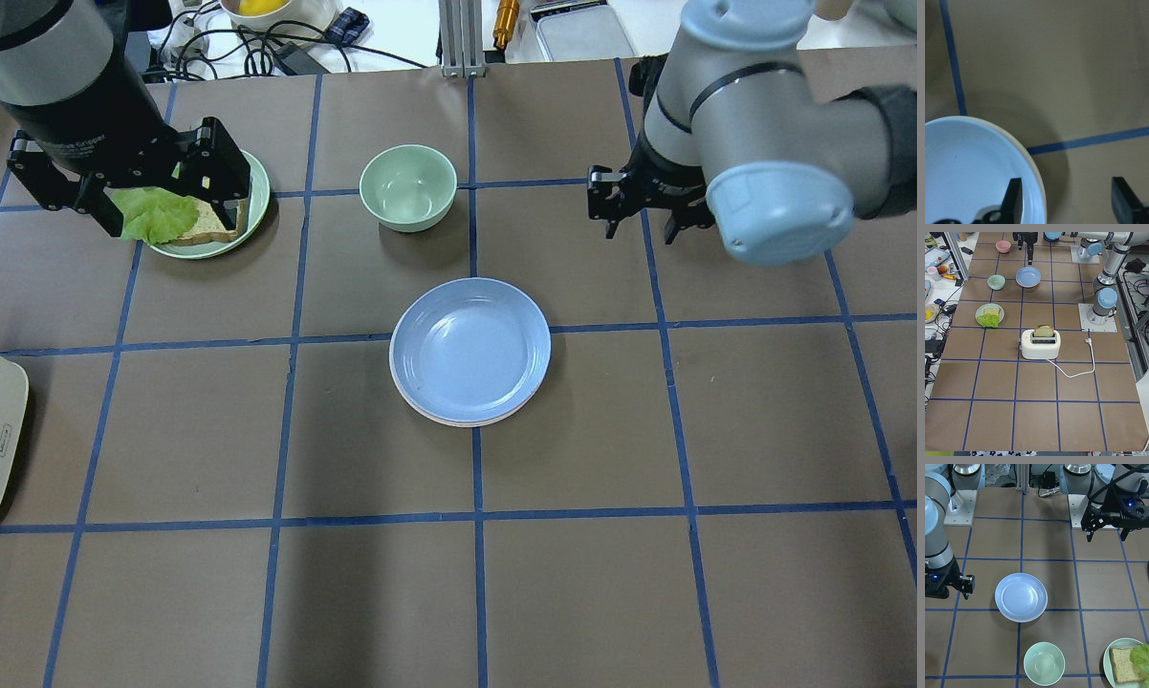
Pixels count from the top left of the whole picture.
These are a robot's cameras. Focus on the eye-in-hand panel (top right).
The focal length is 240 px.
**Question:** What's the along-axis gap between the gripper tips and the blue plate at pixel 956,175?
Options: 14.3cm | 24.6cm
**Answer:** 14.3cm

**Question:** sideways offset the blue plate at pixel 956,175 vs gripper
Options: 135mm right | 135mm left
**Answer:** 135mm left

